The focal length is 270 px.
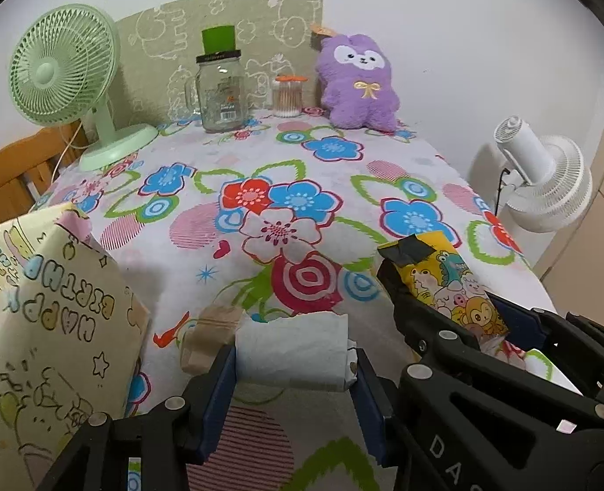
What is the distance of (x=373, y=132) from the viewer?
16.58 inches

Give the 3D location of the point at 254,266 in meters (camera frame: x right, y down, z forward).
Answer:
(-0.034, 0.015, 0.194)

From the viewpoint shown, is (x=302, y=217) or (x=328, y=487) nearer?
(x=328, y=487)

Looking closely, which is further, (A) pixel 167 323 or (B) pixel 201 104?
(B) pixel 201 104

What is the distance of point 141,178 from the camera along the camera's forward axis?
308 millimetres

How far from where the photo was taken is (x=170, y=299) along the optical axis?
6.74 inches

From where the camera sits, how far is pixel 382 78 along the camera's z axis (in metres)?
0.390

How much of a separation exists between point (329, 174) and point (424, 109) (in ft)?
1.416

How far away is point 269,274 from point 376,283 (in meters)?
0.075

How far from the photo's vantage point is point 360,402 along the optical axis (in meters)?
0.083

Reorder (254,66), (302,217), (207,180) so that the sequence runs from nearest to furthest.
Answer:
(302,217), (207,180), (254,66)

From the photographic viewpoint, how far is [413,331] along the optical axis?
9.9cm

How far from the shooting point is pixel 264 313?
0.165 metres

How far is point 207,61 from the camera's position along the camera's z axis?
32.8 centimetres

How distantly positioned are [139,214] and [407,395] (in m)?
0.283

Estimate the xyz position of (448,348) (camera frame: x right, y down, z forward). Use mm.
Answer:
(46, 30, 71)

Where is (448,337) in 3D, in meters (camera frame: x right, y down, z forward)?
(0.051, 0.029, 0.079)

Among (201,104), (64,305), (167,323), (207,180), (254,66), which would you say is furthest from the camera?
(254,66)

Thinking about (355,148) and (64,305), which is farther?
(355,148)

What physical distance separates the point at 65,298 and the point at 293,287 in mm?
138

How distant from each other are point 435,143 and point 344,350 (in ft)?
2.194

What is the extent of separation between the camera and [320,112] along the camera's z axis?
1.620 ft

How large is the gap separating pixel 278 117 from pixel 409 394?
0.505 meters
